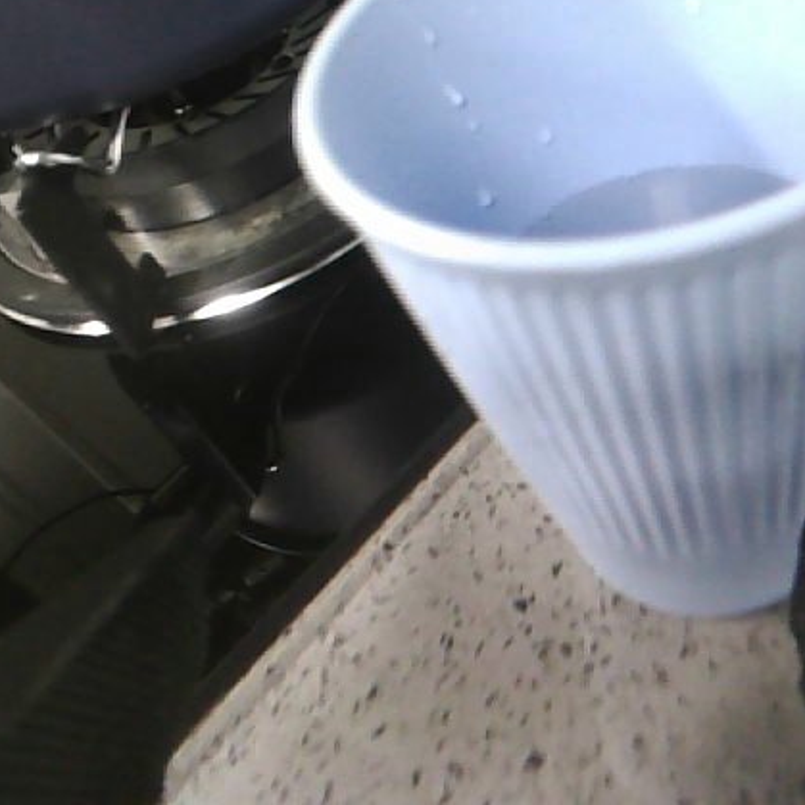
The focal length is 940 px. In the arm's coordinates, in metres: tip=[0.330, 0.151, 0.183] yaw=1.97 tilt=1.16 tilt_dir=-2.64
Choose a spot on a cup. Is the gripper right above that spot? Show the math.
Cup: at (636, 127)
Spot straight below the gripper: (599, 761)
Error right in the picture ~ 0.026 m
Error up in the picture ~ 0.077 m
Picture right, in the arm's axes = (cos(yaw), sin(yaw)) = (cos(1.97), sin(1.97)) = (-0.389, 0.921)
Picture up, in the arm's axes = (-sin(yaw), cos(yaw)) = (-0.921, -0.389)
Move = error right * picture right + error up * picture up = 0.026 * (-0.389, 0.921) + 0.077 * (-0.921, -0.389) = (-0.081, -0.006) m
Goal = tip + move = (0.330, 0.151) + (-0.081, -0.006) = (0.249, 0.145) m
Length of the move = sqrt((-0.081)**2 + (-0.006)**2) = 0.081 m
Lined up (within 0.02 m)? 0.081 >= 0.02, so no
